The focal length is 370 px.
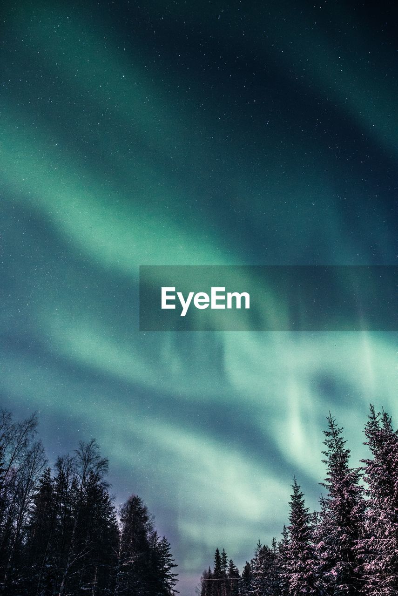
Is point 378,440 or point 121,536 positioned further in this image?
point 121,536

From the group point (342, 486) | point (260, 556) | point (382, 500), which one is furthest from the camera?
point (260, 556)

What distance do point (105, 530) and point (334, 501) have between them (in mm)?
23054

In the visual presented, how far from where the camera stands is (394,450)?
834 inches

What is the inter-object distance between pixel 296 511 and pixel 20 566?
20967mm

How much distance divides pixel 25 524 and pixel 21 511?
5169mm

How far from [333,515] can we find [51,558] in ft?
68.1

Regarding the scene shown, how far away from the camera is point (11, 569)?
23047 millimetres

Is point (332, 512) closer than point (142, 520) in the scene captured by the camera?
Yes

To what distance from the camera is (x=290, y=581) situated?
27984mm

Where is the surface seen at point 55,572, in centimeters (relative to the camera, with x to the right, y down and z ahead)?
(-956, 1826, 2447)

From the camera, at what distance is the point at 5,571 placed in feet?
74.9

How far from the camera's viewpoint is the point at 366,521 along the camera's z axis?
21016 mm

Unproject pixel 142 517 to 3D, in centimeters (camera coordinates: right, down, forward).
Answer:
(-708, 2736, 4575)

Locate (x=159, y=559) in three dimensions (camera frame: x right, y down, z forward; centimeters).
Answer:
(-505, 3338, 4688)

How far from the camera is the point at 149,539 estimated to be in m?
49.8

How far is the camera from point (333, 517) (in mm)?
24234

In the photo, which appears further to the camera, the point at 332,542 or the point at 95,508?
the point at 95,508

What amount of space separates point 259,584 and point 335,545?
2872 cm

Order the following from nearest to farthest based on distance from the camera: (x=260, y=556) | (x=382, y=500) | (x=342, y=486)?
(x=382, y=500) → (x=342, y=486) → (x=260, y=556)

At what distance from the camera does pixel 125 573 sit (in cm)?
2772

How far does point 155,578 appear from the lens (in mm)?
43312

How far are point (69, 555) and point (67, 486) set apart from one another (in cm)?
794
